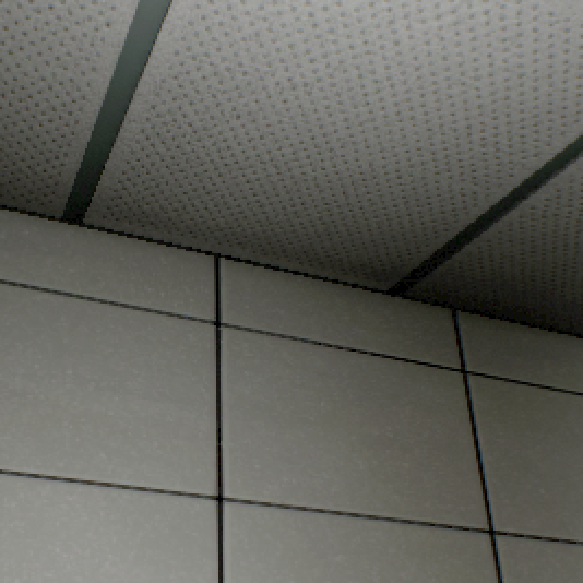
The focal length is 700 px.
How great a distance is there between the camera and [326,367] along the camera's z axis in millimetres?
2030

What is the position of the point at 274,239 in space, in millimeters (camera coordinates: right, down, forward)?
(-63, -134, 1963)

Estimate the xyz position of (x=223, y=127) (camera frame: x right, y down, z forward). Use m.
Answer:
(-0.16, -0.35, 1.59)

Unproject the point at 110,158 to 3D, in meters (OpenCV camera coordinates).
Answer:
(-0.43, -0.31, 1.63)

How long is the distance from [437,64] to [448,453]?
1080 mm

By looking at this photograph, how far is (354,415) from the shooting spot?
1.99 m

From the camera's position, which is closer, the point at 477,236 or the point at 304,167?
the point at 304,167

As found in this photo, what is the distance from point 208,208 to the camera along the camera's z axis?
5.99 ft

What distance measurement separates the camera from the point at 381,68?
151 centimetres

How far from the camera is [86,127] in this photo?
154 centimetres

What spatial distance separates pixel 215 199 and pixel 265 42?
18.5 inches

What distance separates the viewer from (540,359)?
97.5 inches

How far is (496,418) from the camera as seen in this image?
88.6 inches

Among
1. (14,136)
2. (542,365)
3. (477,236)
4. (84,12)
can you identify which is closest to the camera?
(84,12)

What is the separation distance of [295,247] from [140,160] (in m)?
0.54

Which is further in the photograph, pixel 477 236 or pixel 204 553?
pixel 477 236

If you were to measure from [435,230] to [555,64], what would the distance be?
0.53 meters

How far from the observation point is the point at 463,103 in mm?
1620

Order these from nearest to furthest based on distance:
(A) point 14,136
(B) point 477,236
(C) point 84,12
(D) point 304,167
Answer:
(C) point 84,12 < (A) point 14,136 < (D) point 304,167 < (B) point 477,236

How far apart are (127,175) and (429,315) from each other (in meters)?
1.09

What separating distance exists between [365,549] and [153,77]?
1239 millimetres

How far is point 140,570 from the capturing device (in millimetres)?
1480

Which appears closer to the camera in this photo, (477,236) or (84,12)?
(84,12)
